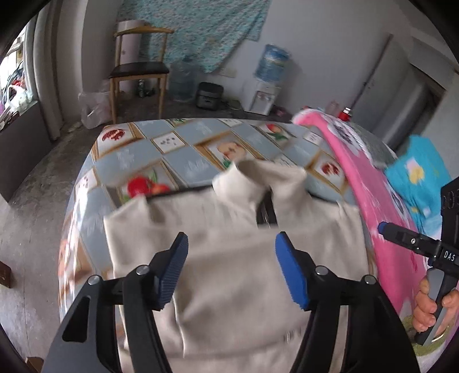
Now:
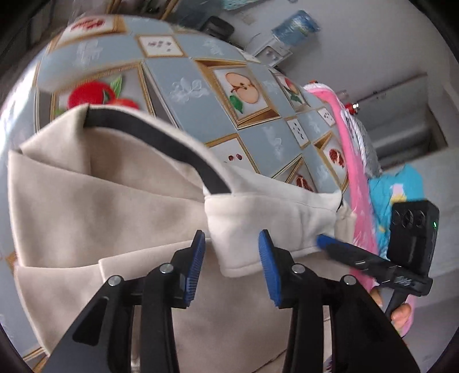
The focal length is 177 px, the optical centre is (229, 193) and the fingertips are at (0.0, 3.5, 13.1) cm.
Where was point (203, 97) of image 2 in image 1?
[205, 170]
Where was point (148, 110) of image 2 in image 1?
[175, 188]
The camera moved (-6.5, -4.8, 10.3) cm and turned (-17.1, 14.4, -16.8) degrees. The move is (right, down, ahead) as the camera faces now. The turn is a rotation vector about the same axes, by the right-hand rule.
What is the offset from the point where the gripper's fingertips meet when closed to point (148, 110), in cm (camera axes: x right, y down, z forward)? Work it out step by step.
In image 1: (175, 188)
Lens distortion: too large to triangulate
Estimated depth ≈ 14.4 cm
Right of the camera ≈ -7.8 cm
Down from the camera ≈ -8.0 cm
Offset = (right, down, depth) − fingertips = (-7.8, -8.0, 14.4) − (0.0, 3.5, 13.1) = (-7.8, -11.5, 1.3) cm
If I closed now, would that point be between the fingertips? no
